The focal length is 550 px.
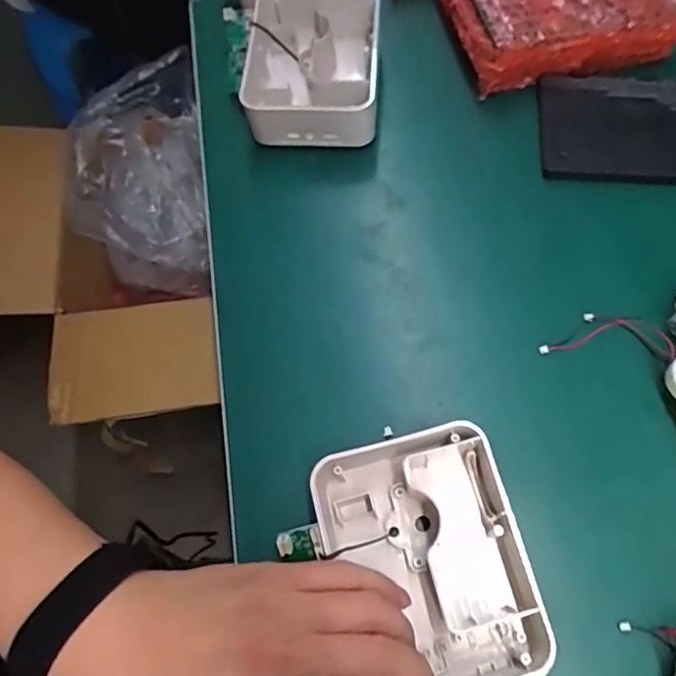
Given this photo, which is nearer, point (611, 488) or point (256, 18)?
point (611, 488)

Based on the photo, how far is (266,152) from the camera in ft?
1.495

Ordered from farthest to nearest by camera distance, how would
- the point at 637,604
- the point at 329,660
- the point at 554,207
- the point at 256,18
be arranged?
the point at 256,18 → the point at 554,207 → the point at 637,604 → the point at 329,660

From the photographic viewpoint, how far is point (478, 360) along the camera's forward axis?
1.176ft

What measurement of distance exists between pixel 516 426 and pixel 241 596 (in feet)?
0.642

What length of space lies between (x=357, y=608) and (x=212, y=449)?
2.184 feet

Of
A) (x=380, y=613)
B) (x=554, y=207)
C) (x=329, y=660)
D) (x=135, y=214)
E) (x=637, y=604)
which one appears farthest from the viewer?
(x=135, y=214)

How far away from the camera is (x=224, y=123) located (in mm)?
472

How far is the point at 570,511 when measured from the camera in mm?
326

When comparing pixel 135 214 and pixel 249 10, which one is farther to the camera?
pixel 135 214

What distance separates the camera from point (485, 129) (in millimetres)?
438

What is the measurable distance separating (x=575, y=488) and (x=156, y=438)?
68.4 centimetres

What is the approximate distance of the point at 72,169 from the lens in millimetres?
889

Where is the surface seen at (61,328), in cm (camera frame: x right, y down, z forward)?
(-37.8, -1.2, 81.0)

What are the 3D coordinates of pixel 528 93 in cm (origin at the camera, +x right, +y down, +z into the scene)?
(15.6, -19.8, 44.2)

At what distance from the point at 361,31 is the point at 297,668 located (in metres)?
0.445

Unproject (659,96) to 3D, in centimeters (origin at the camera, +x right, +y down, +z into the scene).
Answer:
(25.2, -18.9, 41.5)

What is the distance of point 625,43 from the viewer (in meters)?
0.418

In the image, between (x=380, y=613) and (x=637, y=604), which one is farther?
(x=637, y=604)

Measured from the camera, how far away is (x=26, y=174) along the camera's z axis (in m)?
0.906

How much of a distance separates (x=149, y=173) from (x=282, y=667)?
88.3 centimetres

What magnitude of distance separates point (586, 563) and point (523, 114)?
335 millimetres

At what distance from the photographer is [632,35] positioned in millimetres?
414
